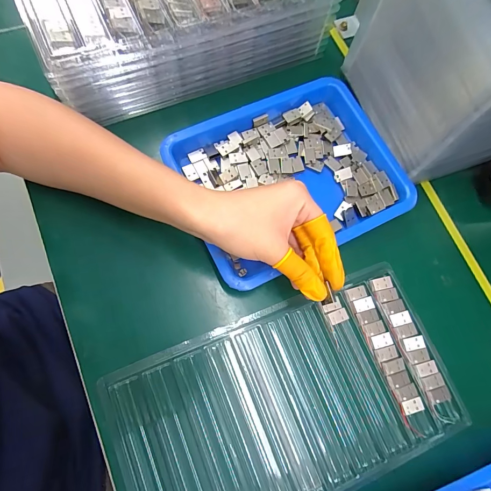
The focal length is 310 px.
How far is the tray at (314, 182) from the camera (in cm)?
31.2
